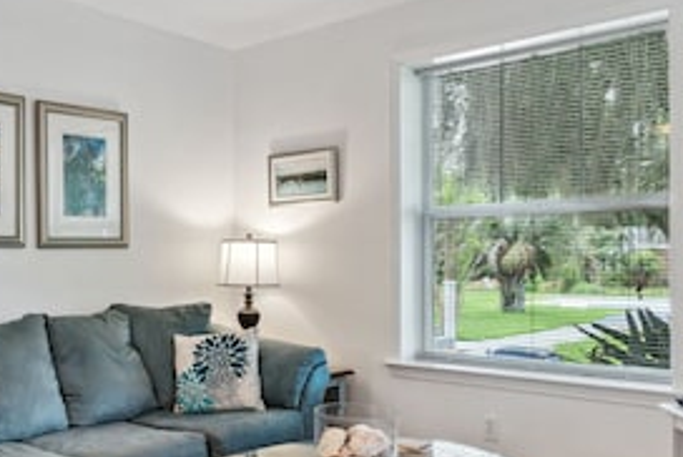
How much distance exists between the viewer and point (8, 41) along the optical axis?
3548 millimetres

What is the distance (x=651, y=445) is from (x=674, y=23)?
67.1 inches

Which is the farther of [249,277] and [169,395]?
[249,277]

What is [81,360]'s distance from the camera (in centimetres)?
332

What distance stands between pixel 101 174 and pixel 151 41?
873 mm

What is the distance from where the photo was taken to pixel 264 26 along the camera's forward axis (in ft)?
14.6

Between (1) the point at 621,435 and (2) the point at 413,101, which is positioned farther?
(2) the point at 413,101

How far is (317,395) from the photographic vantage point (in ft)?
12.2

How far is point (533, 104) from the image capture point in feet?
12.8

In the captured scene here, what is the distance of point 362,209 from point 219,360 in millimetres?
1208

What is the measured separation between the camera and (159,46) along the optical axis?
438cm

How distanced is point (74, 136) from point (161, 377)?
1315 mm

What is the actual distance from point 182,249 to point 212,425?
1.47 m

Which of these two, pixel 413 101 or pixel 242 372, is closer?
pixel 242 372

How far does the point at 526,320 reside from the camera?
3936 millimetres

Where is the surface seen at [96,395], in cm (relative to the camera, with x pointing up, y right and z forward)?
(-74, -109, 328)

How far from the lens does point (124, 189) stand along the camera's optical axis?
412 cm

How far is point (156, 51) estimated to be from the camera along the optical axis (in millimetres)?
4360

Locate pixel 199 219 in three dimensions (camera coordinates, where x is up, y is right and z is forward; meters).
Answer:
(0.05, -0.87, 4.58)

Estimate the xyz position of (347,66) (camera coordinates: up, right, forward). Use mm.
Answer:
(885, 4, 4363)

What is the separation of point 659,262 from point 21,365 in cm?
272
